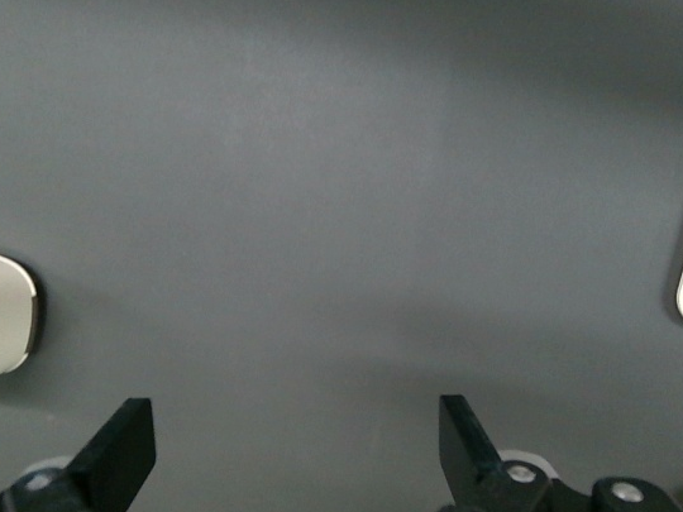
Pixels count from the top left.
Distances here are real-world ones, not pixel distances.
Euclidean pixel x=652, y=408–pixel x=34, y=129 - 73 cm
pixel x=479, y=163 z distance from camera - 50 cm
Euclidean distance pixel x=258, y=191 to pixel x=479, y=163 - 23 cm
pixel x=652, y=408 camera depth - 52 cm
pixel x=258, y=191 distance from viewpoint - 52 cm
